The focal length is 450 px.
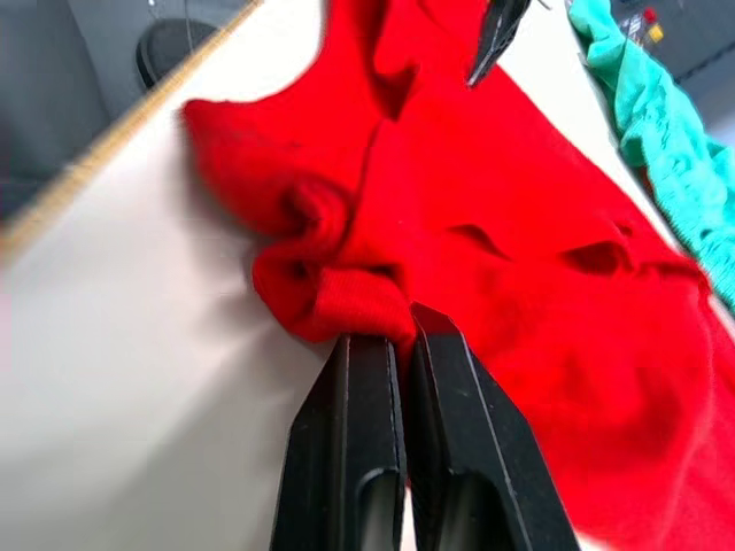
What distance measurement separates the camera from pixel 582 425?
123mm

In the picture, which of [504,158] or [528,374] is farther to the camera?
[504,158]

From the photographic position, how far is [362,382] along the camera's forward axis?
0.215 feet

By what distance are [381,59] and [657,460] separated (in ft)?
0.527

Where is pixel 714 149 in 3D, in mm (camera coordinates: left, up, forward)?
(-331, 117, 424)

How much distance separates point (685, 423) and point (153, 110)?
6.99 inches

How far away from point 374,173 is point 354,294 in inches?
1.96

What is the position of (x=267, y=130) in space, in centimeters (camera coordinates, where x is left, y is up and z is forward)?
(2.7, 3.8, 11.9)

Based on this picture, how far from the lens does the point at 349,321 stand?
2.96 inches

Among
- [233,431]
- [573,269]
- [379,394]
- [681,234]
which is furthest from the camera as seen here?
[681,234]

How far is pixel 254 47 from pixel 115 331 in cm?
10.7

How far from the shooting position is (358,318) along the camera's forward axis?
0.075 m

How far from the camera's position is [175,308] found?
3.76 inches

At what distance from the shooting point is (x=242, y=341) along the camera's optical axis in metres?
0.100

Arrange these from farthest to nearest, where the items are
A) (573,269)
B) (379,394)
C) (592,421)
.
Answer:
(573,269)
(592,421)
(379,394)

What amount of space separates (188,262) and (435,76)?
0.130 m

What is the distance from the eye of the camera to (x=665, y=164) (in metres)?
0.363

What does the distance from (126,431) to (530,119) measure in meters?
0.235

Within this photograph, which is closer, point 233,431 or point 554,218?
point 233,431

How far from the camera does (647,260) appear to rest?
0.219m

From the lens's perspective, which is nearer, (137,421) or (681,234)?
(137,421)

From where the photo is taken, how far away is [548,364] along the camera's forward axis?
5.01 inches

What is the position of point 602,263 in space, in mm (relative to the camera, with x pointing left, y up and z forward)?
(-102, 4, 195)
